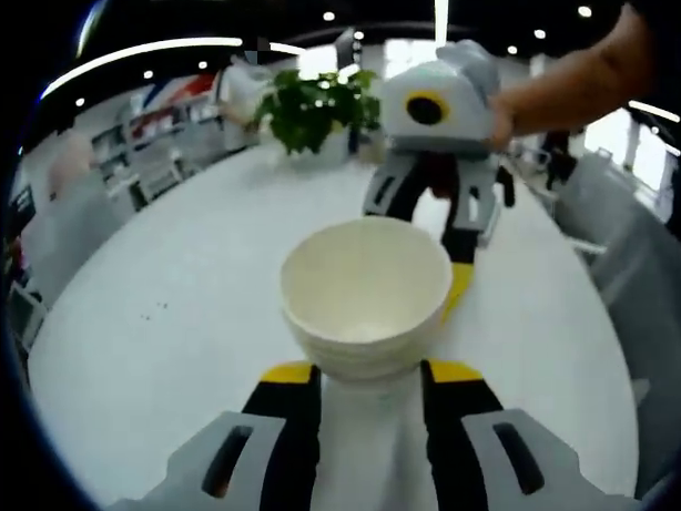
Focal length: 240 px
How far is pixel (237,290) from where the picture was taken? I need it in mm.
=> approx. 265 millimetres
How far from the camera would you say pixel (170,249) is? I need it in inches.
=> approx. 14.3 inches
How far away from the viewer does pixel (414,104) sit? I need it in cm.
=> approx. 12.2 centimetres
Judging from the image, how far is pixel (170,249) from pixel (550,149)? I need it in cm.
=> approx. 315.1 centimetres
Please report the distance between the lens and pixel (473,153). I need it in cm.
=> approx. 14.2 centimetres
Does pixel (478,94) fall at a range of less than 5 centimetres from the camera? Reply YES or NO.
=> NO
